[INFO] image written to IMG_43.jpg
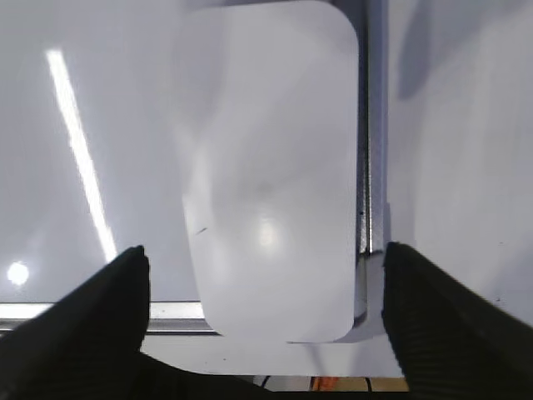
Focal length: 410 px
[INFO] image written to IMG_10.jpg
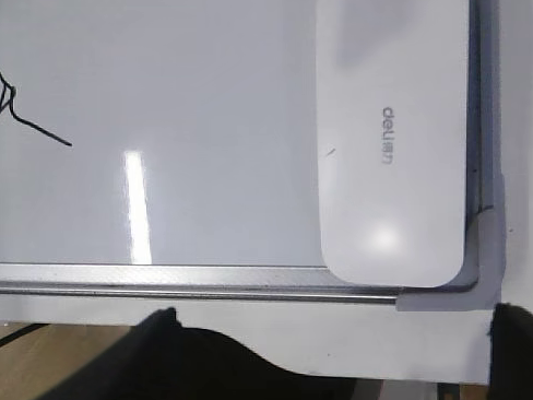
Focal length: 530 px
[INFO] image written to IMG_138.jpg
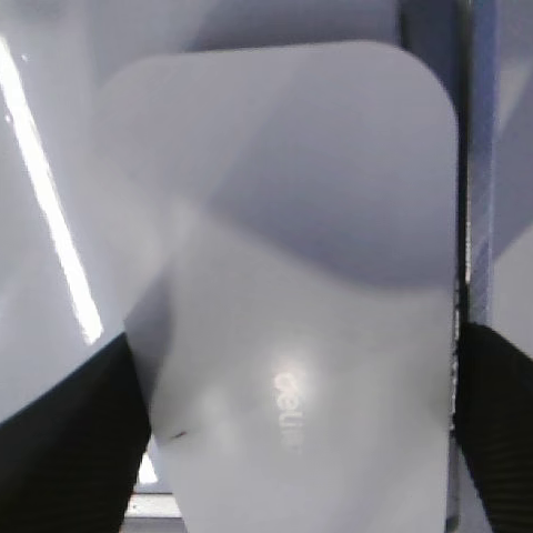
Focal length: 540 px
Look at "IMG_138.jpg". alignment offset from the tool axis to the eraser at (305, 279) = right: 0.0 inches and up: 1.2 inches
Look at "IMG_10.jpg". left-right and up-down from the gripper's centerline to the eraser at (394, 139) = right: 1.0 inches and up: 0.7 inches
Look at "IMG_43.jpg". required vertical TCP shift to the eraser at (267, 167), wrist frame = up: 0.9 inches
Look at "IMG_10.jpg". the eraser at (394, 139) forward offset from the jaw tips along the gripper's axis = 4.3 inches
